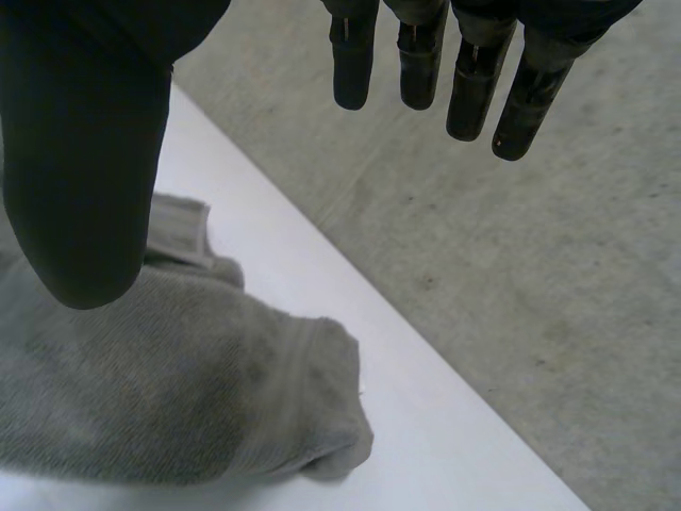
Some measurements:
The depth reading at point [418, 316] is 695 millimetres.
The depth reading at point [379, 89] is 678 millimetres.
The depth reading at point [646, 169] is 533 millimetres.
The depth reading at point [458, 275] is 658 millimetres.
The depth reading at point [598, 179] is 558 millimetres.
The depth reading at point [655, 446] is 567 millimetres.
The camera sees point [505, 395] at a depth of 647 millimetres.
